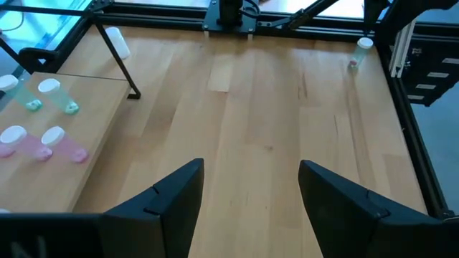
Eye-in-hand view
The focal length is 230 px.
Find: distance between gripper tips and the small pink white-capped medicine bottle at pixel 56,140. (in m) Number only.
0.294
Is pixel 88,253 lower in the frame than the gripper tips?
yes
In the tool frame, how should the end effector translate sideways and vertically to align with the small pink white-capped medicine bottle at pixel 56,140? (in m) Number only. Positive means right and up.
[-0.232, -0.054]
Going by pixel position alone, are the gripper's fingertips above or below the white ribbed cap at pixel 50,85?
below
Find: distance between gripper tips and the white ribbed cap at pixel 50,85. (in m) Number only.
0.374
